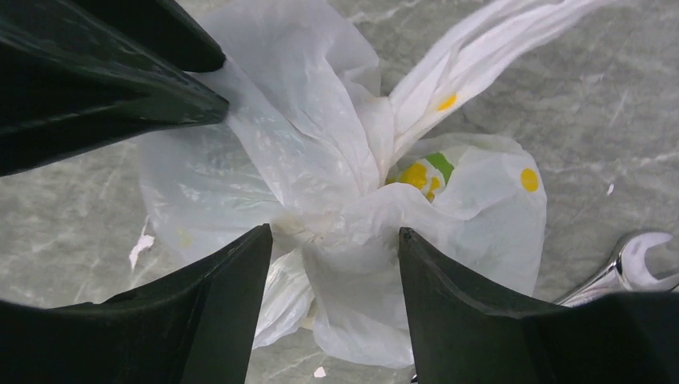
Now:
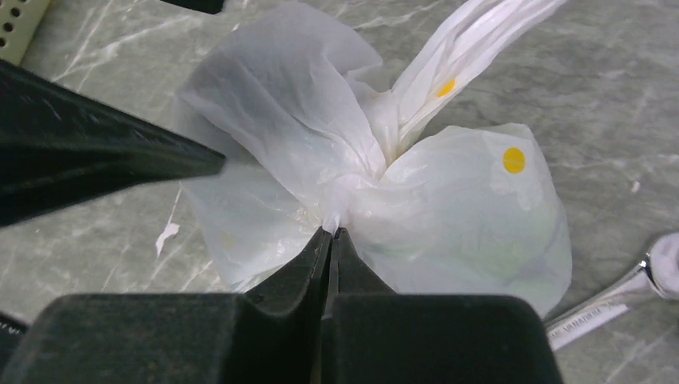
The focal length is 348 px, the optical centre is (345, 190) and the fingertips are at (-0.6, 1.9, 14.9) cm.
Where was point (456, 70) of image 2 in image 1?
[458, 85]
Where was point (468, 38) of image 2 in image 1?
[472, 53]
